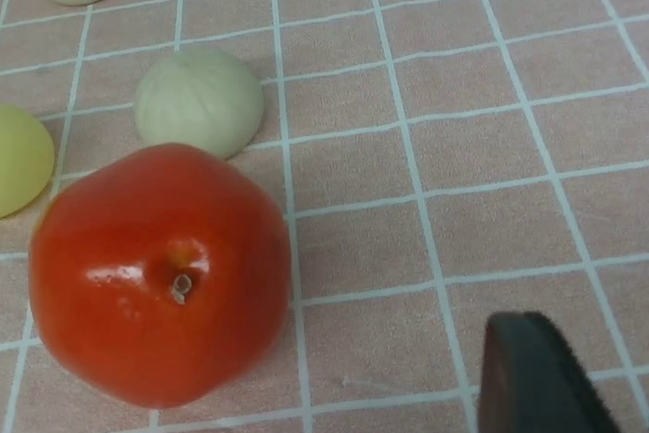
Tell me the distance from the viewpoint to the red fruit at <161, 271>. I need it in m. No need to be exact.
About 0.22 m.

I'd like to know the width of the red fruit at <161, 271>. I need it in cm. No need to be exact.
About 8 cm.

